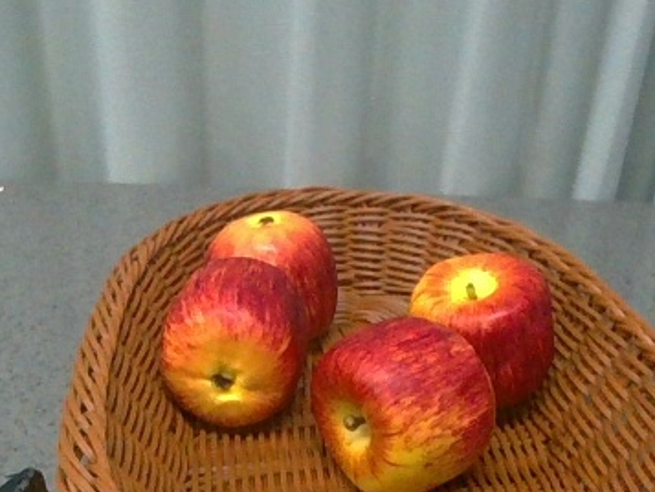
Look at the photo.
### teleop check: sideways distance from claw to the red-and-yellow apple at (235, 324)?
2.6cm left

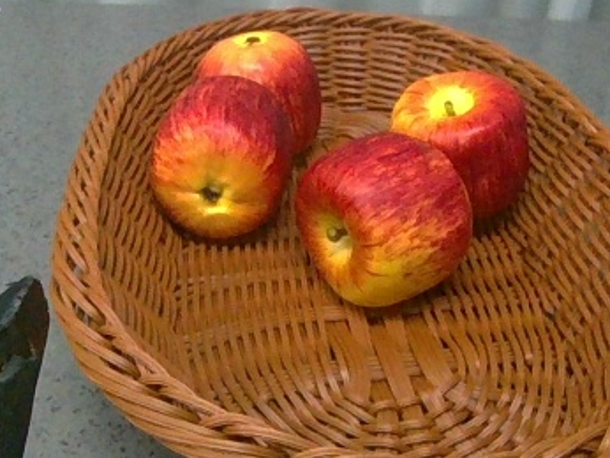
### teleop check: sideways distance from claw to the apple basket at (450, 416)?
5.5cm right

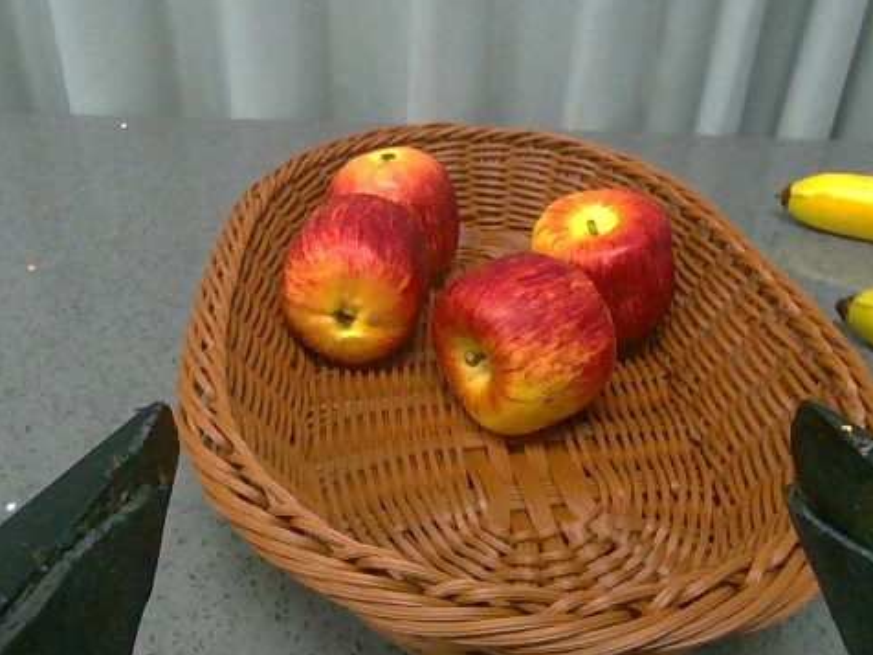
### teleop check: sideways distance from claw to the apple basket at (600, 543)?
5.7cm right

